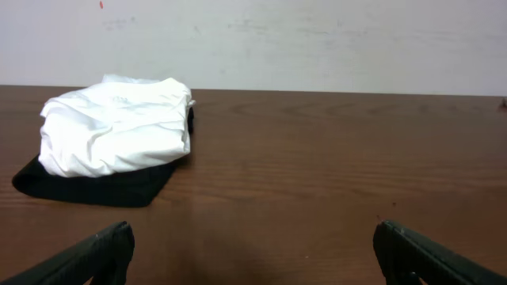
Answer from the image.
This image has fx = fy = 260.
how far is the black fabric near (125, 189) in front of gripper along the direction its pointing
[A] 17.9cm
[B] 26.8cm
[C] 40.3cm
A
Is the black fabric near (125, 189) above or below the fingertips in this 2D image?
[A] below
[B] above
B
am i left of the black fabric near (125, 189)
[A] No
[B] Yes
A
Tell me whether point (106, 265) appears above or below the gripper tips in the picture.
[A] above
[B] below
B
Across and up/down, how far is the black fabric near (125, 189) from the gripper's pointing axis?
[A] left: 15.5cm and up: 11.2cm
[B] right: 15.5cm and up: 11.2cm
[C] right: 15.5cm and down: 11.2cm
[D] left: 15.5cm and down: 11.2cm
D
